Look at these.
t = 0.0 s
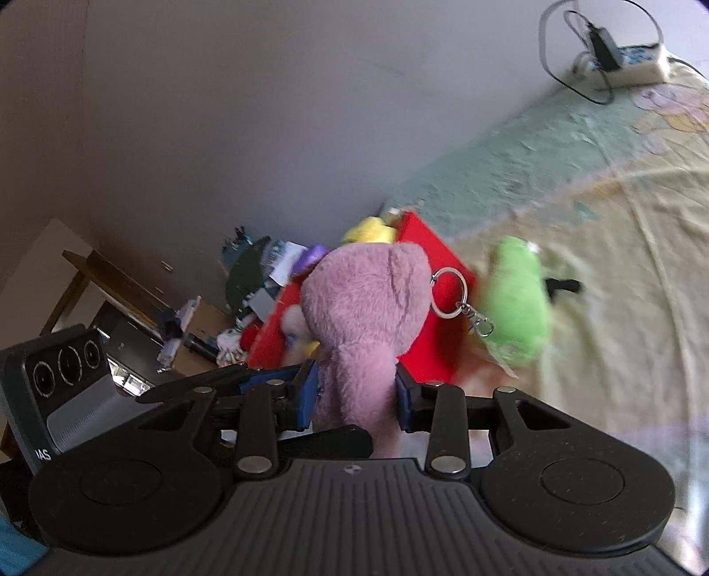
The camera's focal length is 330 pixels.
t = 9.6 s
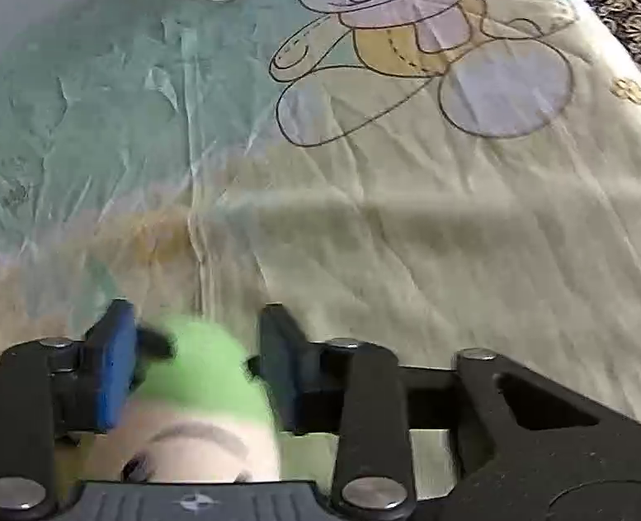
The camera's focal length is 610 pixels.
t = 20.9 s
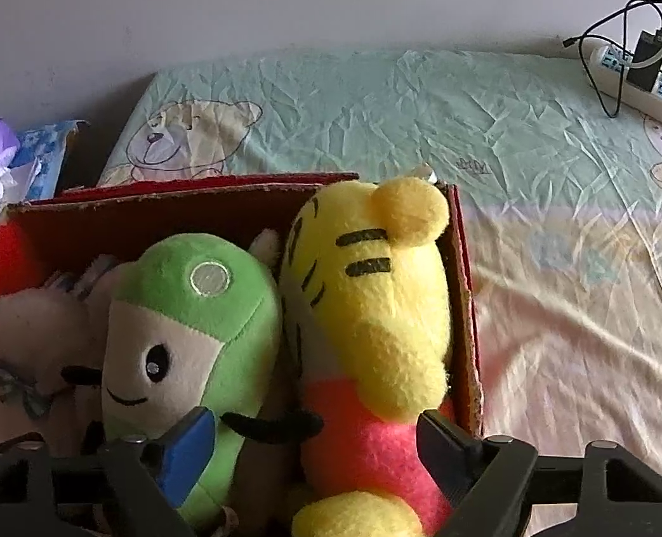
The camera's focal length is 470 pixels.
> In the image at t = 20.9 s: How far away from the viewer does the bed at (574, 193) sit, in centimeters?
Close to 40.7 cm.
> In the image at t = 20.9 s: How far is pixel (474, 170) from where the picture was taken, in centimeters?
I'd say 43.0 cm.
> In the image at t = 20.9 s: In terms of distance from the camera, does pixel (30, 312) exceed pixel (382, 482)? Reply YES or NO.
YES
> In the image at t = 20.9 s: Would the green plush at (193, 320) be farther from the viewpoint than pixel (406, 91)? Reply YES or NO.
NO
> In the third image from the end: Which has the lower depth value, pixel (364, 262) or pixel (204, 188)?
pixel (364, 262)
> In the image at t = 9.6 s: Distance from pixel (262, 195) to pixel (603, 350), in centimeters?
Just about 17.5 cm.
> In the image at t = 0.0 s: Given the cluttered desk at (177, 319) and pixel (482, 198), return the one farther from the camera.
The more distant is the cluttered desk at (177, 319).
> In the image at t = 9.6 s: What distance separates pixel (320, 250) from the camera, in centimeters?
26.5 cm or so.
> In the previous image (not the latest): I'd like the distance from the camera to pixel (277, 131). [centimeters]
31.5 cm or so.
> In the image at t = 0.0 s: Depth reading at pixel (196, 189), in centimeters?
107.6 cm from the camera.
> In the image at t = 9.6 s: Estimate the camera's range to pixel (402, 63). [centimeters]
Maybe 29.9 cm.
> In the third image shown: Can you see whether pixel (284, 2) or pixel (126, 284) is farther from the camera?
Pixel (284, 2) is more distant.
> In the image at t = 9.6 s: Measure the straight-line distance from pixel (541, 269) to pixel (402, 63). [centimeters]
Best guess: 13.8 cm.
